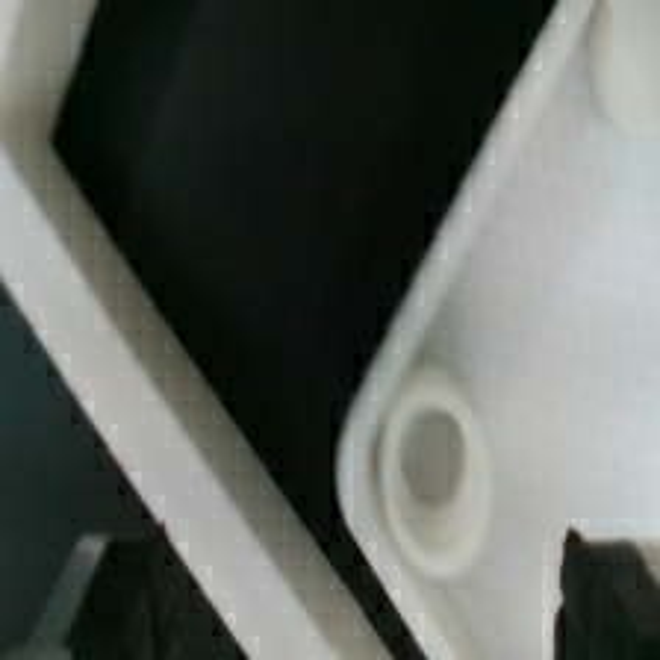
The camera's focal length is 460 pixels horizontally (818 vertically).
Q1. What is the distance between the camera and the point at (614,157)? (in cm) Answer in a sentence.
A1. The estimated depth of the point at (614,157) from the camera is 15.6 cm.

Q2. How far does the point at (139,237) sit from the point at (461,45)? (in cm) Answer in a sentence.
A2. distance from the point at (461,45) to the point at (139,237) is roughly 12.8 cm

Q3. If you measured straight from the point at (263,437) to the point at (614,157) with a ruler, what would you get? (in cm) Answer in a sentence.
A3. The point at (263,437) and the point at (614,157) are 13.6 cm apart.

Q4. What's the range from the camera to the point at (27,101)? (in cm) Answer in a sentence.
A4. The camera depth at the point at (27,101) is 17.6 cm.

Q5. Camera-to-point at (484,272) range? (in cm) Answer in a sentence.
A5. The photo places the point at (484,272) at a depth of 16.4 cm.

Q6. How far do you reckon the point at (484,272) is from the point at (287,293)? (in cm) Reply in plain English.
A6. Straight-line distance, the point at (484,272) to the point at (287,293): 7.2 cm.

